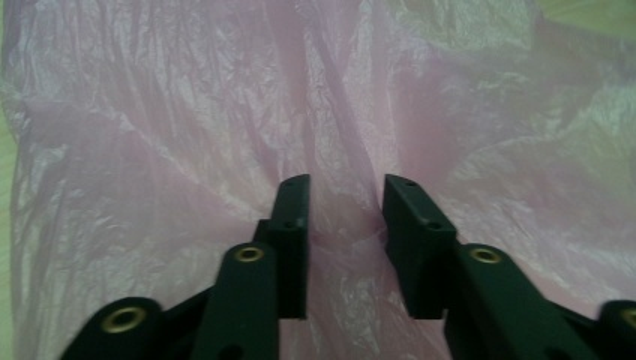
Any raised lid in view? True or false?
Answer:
False.
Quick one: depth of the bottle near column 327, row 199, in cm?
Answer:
Not visible.
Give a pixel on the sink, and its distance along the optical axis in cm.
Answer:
Not found.
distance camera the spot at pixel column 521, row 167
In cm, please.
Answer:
12.7 cm.
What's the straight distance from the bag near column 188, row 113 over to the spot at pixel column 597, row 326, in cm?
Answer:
14.5 cm.
